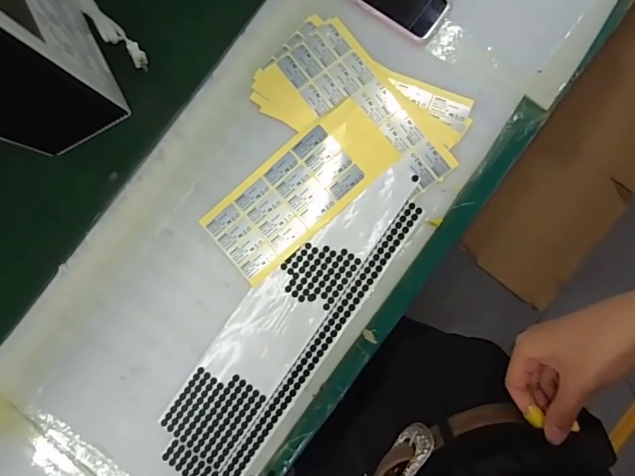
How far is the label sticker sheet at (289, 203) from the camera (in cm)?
60.5
